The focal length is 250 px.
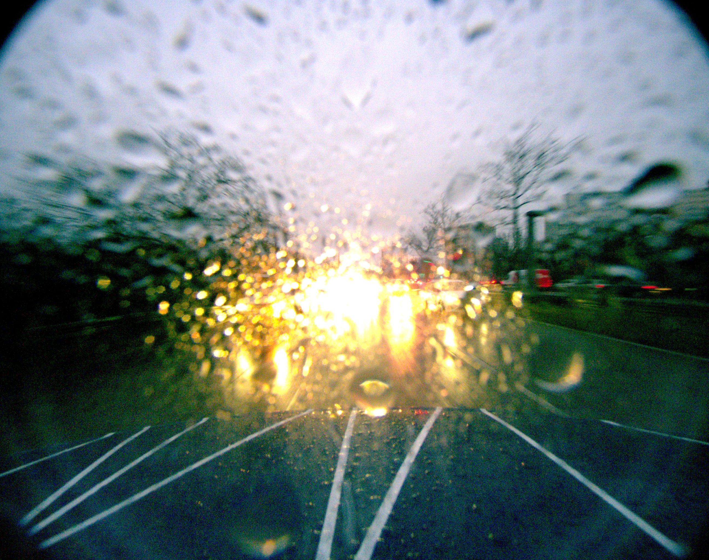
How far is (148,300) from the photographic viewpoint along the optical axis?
29.0 ft

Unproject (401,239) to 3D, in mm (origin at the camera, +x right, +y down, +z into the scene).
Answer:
(7058, -6824, 38912)

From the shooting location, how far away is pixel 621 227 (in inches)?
652

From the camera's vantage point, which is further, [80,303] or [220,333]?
[220,333]

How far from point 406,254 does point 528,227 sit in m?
27.5

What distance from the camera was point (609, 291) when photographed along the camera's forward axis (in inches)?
797

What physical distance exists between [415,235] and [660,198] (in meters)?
26.2

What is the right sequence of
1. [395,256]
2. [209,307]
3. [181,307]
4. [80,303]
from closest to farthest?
1. [80,303]
2. [181,307]
3. [209,307]
4. [395,256]

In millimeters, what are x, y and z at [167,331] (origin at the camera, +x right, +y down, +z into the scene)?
(-5904, 1518, 7799)

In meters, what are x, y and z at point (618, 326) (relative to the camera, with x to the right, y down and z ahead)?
(7.98, 1.31, 7.58)

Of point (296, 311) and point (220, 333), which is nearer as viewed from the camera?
point (220, 333)

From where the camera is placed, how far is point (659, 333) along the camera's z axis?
632cm

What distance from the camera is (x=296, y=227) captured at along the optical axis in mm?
39508

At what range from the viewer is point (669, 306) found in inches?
408

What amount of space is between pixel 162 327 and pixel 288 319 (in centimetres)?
389

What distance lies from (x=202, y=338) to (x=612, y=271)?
51293 mm

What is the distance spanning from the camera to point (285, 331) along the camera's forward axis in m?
8.41

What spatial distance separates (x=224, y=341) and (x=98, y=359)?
2.68 meters

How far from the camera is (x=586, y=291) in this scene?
85.3ft

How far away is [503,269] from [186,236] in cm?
6433

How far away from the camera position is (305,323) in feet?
33.7

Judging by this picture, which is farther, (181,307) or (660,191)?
(660,191)

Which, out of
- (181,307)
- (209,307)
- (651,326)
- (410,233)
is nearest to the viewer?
(651,326)
